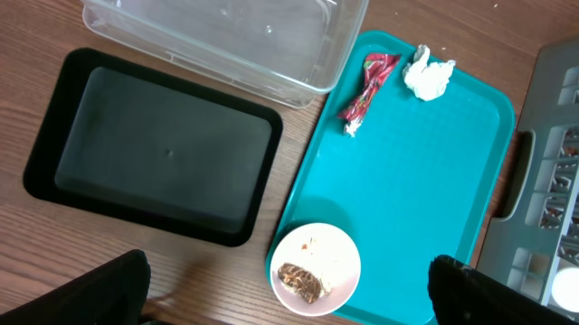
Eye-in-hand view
Would the white tissue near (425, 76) have to move rightward in the picture to reach its centre? Format: JSON
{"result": "no"}
Hit the red wrapper sideways toward the nearest side edge of the frame. Which way is that, right or left? Format: JSON
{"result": "right"}
Does a rightward nudge carry the white tissue away from the centre or toward the centre of the image? Format: JSON
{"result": "away from the centre"}
Using clock directions with 12 straight ahead, is the red wrapper nearer 9 o'clock or 3 o'clock for someone behind the camera facing the same way? Format: JSON
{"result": "3 o'clock"}
